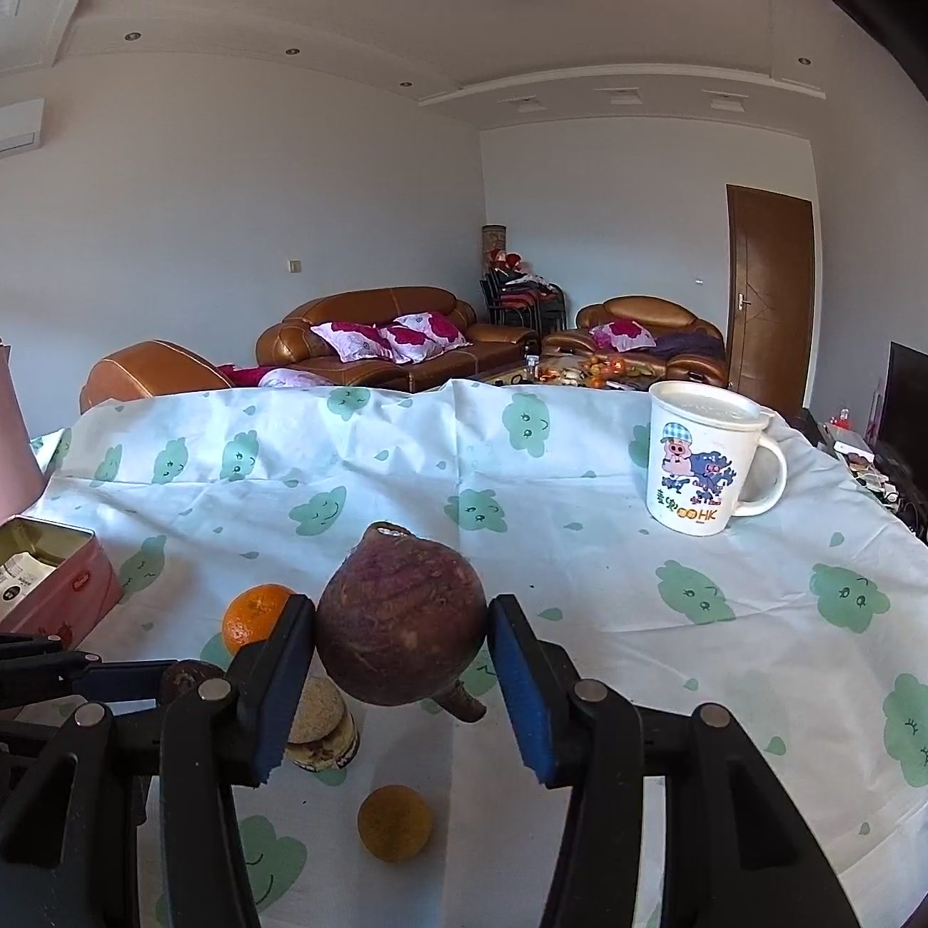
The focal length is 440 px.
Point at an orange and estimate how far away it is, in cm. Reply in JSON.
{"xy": [254, 613], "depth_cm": 19.3}
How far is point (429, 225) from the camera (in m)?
3.497
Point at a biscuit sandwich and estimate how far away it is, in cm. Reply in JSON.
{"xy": [321, 724], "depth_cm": 14.4}
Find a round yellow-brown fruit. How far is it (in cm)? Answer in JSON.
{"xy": [395, 822], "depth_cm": 11.5}
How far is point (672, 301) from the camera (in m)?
3.171
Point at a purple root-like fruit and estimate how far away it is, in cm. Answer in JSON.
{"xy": [402, 621], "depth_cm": 9.9}
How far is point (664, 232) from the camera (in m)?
2.935
